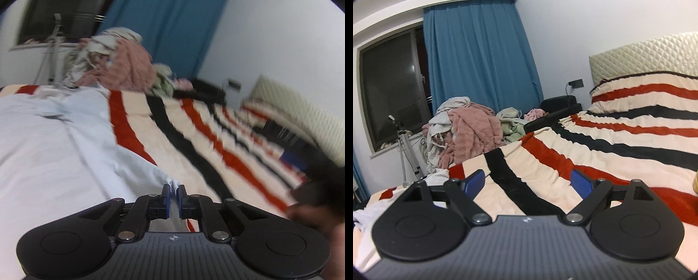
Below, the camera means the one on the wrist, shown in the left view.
the surface at <242, 117> observed depth: 48.1 inches
farther item, the pale blue-white garment at <54, 151> vs the striped bedspread at <194, 133>: the striped bedspread
farther from lens, the surface at <50, 103> or the surface at <54, 161>: the surface at <50, 103>
closest to lens, the surface at <144, 88> or the surface at <187, 49>: the surface at <144, 88>
the striped bedspread at <194, 133> to the pale blue-white garment at <54, 151> straight line: 20.5 inches
farther object (the surface at <283, 54> | the surface at <85, 162>): the surface at <283, 54>
